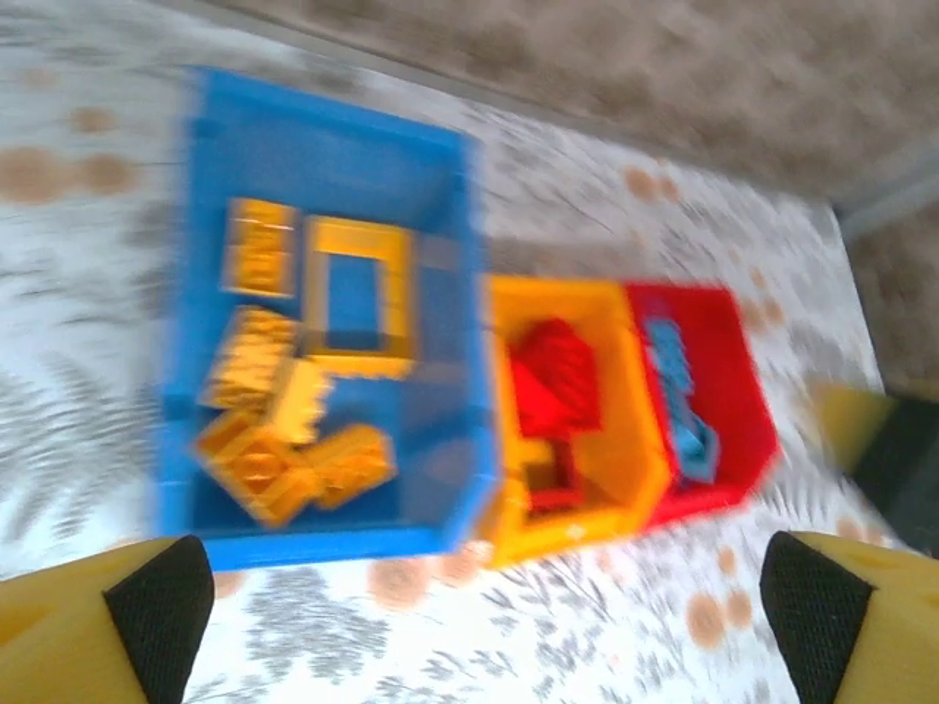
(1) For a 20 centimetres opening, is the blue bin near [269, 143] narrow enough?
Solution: yep
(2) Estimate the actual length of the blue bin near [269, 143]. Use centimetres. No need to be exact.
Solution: approx. 24 centimetres
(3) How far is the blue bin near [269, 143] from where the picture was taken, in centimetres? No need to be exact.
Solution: approx. 32 centimetres
